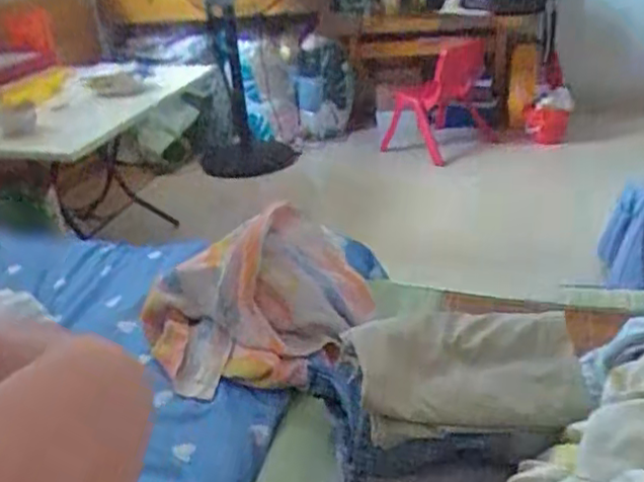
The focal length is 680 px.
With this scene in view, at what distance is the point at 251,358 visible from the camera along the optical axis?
99.0 cm

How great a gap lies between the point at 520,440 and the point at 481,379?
0.283 ft

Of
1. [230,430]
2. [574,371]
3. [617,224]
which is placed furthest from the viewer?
[617,224]

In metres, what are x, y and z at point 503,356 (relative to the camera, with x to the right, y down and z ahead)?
(0.214, 0.136, 0.804)

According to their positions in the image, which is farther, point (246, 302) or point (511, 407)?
point (246, 302)

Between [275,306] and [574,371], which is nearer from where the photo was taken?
[574,371]

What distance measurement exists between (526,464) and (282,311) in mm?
417

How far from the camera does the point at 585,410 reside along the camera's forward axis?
0.73m

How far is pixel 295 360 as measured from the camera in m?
0.95

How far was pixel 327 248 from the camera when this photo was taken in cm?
105.9

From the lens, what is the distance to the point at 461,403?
2.447ft

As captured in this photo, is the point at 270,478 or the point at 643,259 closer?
the point at 270,478

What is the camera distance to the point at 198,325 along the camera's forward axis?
104.5 cm

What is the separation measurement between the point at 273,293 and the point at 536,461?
448 millimetres

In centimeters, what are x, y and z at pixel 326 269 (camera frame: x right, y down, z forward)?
(0.7, 4.3, 101.4)

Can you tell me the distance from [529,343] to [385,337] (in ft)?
0.57

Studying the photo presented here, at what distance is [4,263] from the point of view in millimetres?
1458

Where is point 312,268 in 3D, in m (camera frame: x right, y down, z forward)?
(-0.014, 0.041, 1.017)

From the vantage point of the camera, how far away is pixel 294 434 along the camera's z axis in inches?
34.57

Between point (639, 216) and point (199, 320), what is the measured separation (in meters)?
1.40

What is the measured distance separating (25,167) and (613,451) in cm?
204.9

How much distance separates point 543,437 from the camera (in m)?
0.71

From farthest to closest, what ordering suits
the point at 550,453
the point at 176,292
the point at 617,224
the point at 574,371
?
1. the point at 617,224
2. the point at 176,292
3. the point at 574,371
4. the point at 550,453
